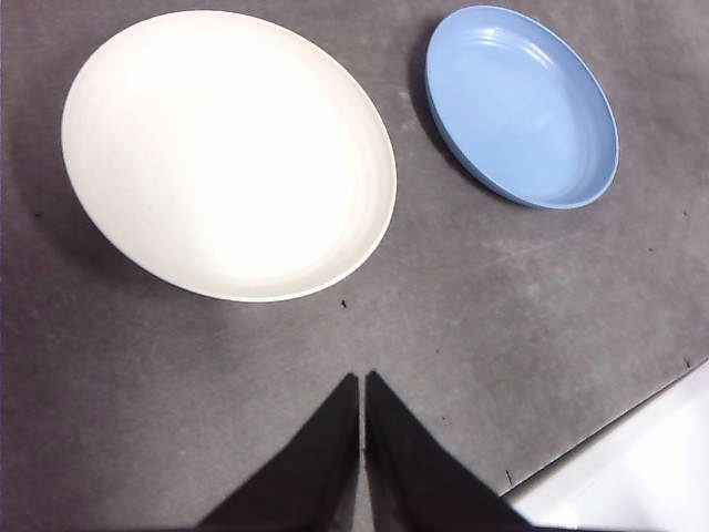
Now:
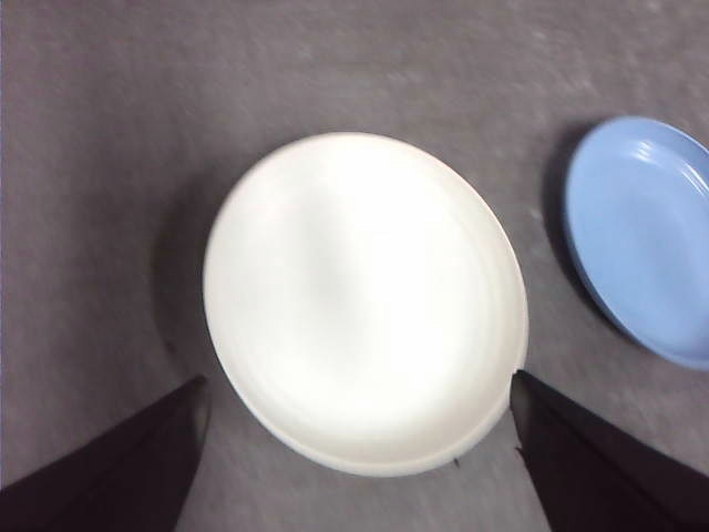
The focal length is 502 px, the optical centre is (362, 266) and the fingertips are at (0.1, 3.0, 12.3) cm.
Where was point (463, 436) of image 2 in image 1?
[345, 271]
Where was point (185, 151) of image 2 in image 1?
[38, 37]
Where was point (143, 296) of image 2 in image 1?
[4, 171]
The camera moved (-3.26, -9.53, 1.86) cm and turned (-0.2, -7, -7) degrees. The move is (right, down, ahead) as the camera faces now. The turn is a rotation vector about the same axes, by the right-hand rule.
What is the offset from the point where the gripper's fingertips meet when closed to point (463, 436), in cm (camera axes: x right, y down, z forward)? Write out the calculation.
Match in image 1: (345, 271)
Lens distortion: small
Corrected for the turn = (345, 271) rotated by (0.2, 7, 7) degrees = (406, 271)
Disparity in y = 271 - 436 = -165 px
Pixels from centre = 271 - 266 = 5 px
Depth = (focal length × move down - pixels from centre × move ahead) / disparity = (502 × (-9.53) - 5 × 1.86) / (-165) = (-4784.06 - 9.3) / (-165) = -4793.36 / (-165) = 29.1 cm
Right of the camera = (x - centre x) × depth / focal length = (463 - 362) × 29.1 / 502 = 5.9 cm
Down from the camera = (y - centre y) × depth / focal length = (436 - 266) × 29.1 / 502 = 9.9 cm
Offset = (right, down, depth) - fingertips = (5.9, 9.9, 29.1) - (0.1, 3.0, 12.3) = (5.8, 6.9, 16.8) cm
Between the fingers? no
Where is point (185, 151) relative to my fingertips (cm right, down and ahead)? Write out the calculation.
Match in image 1: (38, 37)
Lens distortion: small
Corrected for the turn = (38, 37) rotated by (0.2, 7, 7) degrees = (146, 18)
Disparity in y = 18 - 151 = -133 px
Pixels from centre = 18 - 266 = -248 px
Depth = (focal length × move down - pixels from centre × move ahead) / disparity = (502 × (-9.53) - (-248) × 1.86) / (-133) = (-4784.06 - (-461.28)) / (-133) = -4322.78 / (-133) = 32.5 cm
Right of the camera = (x - centre x) × depth / focal length = (185 - 362) × 32.5 / 502 = -11.5 cm
Down from the camera = (y - centre y) × depth / focal length = (151 - 266) × 32.5 / 502 = -7.4 cm
Offset = (right, down, depth) - fingertips = (-11.5, -7.4, 32.5) - (0.1, 3.0, 12.3) = (-11.6, -10.4, 20.2) cm
Between the fingers? no
